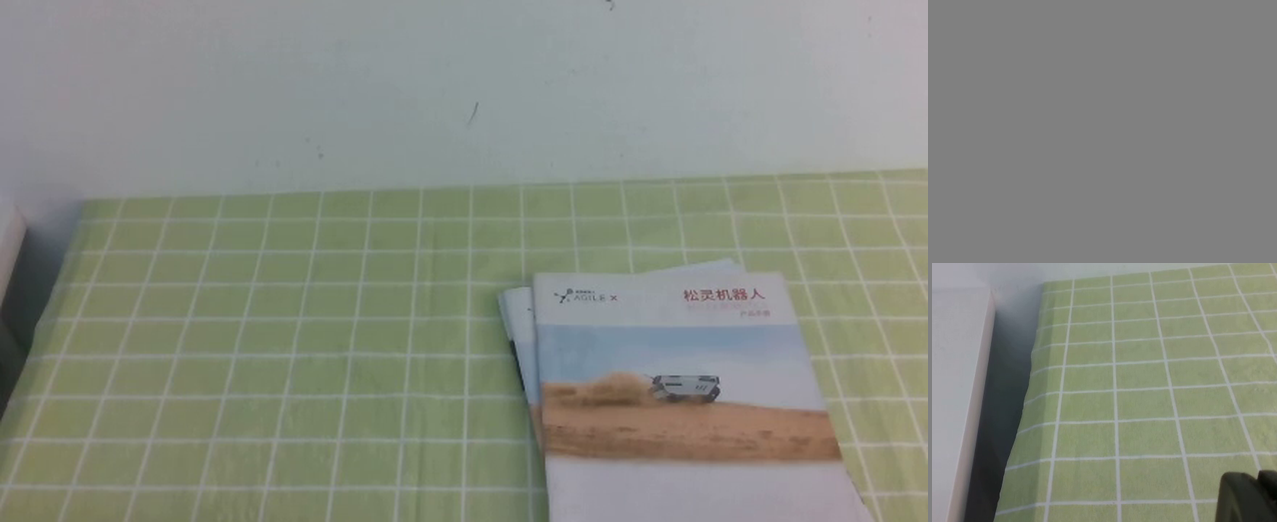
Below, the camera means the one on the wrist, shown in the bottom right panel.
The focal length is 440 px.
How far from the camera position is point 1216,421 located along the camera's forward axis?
0.37 meters

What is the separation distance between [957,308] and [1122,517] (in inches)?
14.74

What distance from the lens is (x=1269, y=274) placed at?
560mm

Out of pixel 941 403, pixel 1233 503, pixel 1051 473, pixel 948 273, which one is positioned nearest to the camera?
pixel 1233 503

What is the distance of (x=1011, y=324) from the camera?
62.2 cm

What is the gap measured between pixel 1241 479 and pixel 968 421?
31.4 centimetres

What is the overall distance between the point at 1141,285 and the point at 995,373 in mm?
268

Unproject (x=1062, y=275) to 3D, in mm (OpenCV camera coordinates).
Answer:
(-56, -155, 582)

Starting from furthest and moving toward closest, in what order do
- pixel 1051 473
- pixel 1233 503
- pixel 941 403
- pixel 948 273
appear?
pixel 948 273 → pixel 941 403 → pixel 1051 473 → pixel 1233 503

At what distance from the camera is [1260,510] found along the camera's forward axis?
0.09m

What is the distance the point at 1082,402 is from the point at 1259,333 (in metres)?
0.20

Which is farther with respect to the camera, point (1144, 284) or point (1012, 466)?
point (1144, 284)

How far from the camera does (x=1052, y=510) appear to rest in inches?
11.86

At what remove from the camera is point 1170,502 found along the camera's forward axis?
0.30m

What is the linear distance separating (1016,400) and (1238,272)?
38.5 cm

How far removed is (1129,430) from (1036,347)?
167 millimetres

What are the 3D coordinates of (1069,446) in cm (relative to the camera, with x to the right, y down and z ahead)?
(-2.8, 4.3, 35.1)

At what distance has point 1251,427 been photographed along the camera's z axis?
359mm

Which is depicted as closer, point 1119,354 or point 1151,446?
point 1151,446

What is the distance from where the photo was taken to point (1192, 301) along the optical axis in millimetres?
525

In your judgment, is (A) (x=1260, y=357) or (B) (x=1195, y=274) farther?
(B) (x=1195, y=274)

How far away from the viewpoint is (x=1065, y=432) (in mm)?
363

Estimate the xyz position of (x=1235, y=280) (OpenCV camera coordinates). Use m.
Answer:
(0.160, -0.138, 0.556)
